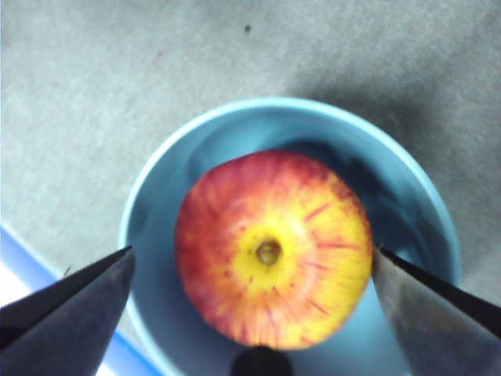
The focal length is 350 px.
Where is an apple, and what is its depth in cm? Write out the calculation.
Location: (274, 236)
Edges: (273, 150), (273, 348)
Size in the image = 348 - 150 = 198 px
Physical size ≈ 6.8 cm
Depth = focal length * physical size / size in the image = 350 * 6.8 / 198 = 12.0 cm
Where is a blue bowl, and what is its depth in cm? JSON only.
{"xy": [409, 218], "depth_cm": 13.3}
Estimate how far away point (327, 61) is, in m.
0.17
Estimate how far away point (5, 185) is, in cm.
22.7
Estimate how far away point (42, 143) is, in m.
0.22
